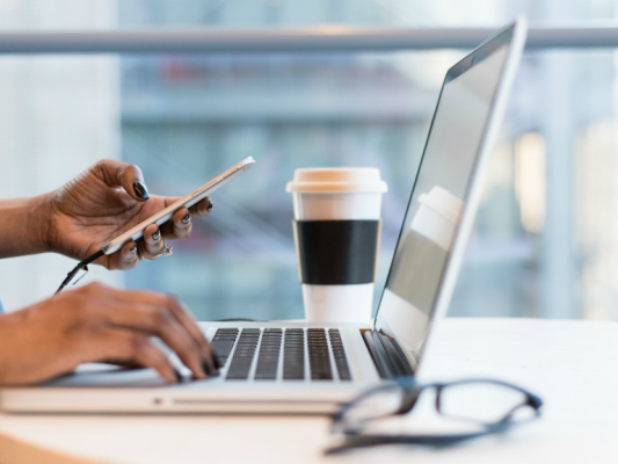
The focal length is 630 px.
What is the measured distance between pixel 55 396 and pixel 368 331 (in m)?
0.30

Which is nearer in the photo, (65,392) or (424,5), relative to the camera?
(65,392)

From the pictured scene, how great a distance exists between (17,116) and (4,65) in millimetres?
181

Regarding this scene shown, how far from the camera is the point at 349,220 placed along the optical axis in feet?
2.43

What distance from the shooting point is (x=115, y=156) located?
2.21 meters

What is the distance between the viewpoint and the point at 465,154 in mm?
438

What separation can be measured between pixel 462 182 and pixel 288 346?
185 millimetres

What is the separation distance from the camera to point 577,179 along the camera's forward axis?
2.04m

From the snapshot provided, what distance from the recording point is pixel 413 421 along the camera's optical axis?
13.9 inches

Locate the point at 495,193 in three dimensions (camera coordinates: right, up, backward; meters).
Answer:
(0.65, 0.13, -2.16)

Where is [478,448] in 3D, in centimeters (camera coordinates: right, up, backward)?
(8, -11, -31)

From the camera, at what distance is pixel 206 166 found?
217 centimetres

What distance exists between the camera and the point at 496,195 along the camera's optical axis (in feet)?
7.08

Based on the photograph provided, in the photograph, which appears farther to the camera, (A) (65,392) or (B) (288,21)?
(B) (288,21)

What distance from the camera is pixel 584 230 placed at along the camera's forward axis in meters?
2.06

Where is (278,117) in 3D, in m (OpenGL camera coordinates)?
(-0.10, 0.40, -2.20)

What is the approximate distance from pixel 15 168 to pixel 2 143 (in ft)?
0.31

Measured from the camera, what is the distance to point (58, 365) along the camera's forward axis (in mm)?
369

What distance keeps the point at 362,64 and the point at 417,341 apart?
1.89 m

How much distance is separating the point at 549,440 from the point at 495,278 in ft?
6.31
